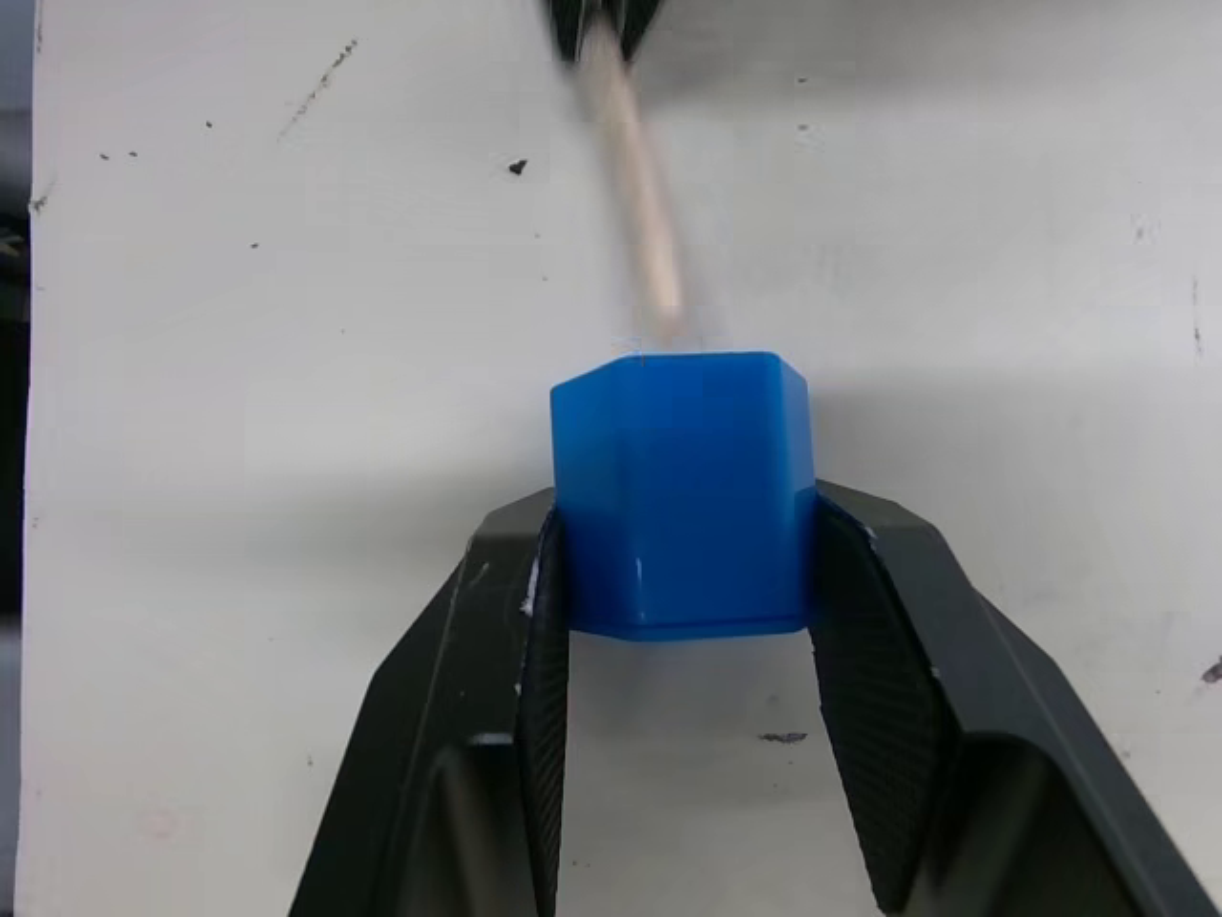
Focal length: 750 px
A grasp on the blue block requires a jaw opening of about 0.03 meters.
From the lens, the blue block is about 0.08 meters away.
